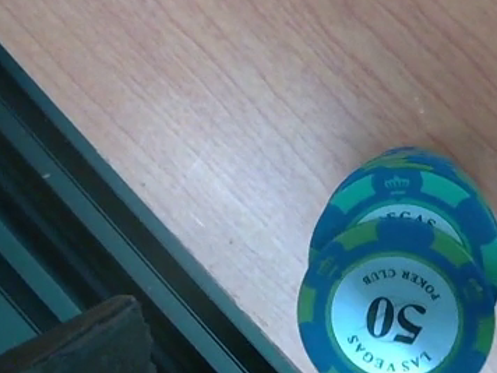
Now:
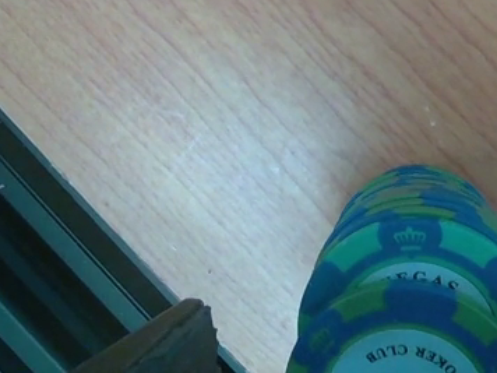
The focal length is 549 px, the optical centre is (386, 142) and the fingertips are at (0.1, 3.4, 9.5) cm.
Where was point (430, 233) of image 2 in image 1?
[413, 180]
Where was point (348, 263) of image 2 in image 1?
[349, 205]
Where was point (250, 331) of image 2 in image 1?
[265, 295]
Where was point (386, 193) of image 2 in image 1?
[380, 159]
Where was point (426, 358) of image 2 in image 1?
[410, 279]
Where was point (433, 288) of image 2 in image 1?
[415, 224]
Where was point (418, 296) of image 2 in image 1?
[403, 229]
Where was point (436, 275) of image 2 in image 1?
[418, 214]
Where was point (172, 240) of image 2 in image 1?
[199, 216]
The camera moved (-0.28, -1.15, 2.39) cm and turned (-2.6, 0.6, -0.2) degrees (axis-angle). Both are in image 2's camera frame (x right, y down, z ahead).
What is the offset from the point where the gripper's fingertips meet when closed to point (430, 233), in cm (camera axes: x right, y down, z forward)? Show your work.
In image 1: (413, 180)
Lens distortion: small
Corrected for the turn = (413, 180) rotated by (2.6, -0.6, 0.2) degrees = (407, 155)
Disparity in y = 155 - 233 = -78 px
Pixels from centre = 155 - 142 = 13 px
Depth = (focal length · move down - pixels from centre · move ahead) / disparity = (549 · (-1.15) - 13 · 2.39) / (-78) = (-631.35 - 31.07) / (-78) = -662.42 / (-78) = 8.5 cm
Right of the camera = (x - centre x) · depth / focal length = (430 - 386) · 8.5 / 549 = 0.7 cm
Down from the camera = (y - centre y) · depth / focal length = (233 - 142) · 8.5 / 549 = 1.4 cm
From the fingertips = (right, down, depth) - fingertips = (0.7, 1.4, 8.5) - (0.1, 3.4, 9.5) = (0.6, -2.0, -1.0) cm
Is that point where the fingertips would close? no
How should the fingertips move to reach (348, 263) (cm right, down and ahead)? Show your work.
In image 1: (349, 205)
Lens distortion: small
Corrected for the turn = (349, 205) rotated by (2.6, -0.6, 0.2) degrees = (343, 180)
Disparity in y = 180 - 263 = -83 px
Pixels from centre = 180 - 142 = 38 px
Depth = (focal length · move down - pixels from centre · move ahead) / disparity = (549 · (-1.15) - 38 · 2.39) / (-83) = (-631.35 - 90.82) / (-83) = -722.17 / (-83) = 8.7 cm
Right of the camera = (x - centre x) · depth / focal length = (348 - 386) · 8.7 / 549 = -0.6 cm
Down from the camera = (y - centre y) · depth / focal length = (263 - 142) · 8.7 / 549 = 1.9 cm
From the fingertips = (right, down, depth) - fingertips = (-0.6, 1.9, 8.7) - (0.1, 3.4, 9.5) = (-0.7, -1.5, -0.8) cm
Is that point where the fingertips would close? maybe
